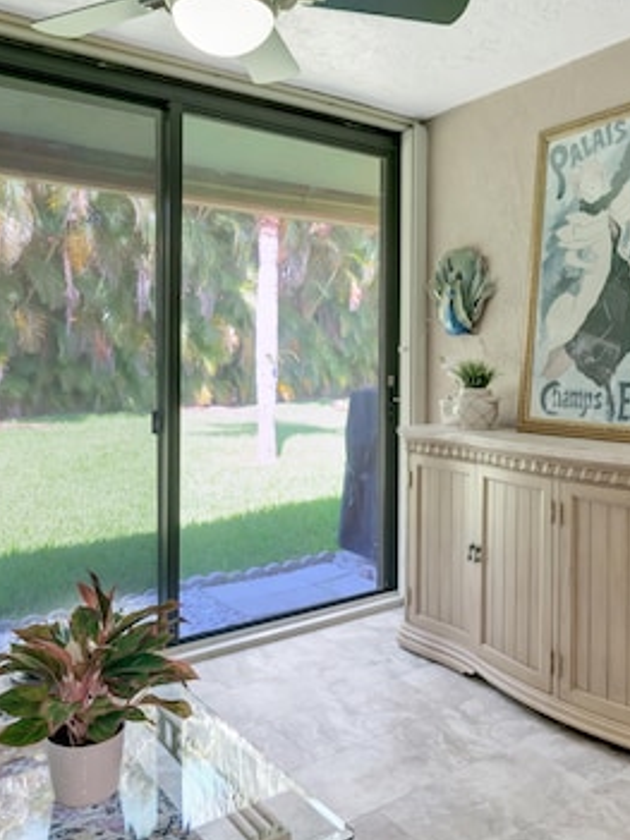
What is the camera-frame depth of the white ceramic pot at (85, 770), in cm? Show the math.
Opposite edges: (48, 766), (121, 766)
Physical size across the line of sight ~ 15.6 cm
Size in the image = 121 - 48 = 73 px
Focal length ~ 690 px
Depth = focal length * physical size / size in the image = 690 * 15.6 / 73 = 147.5 cm
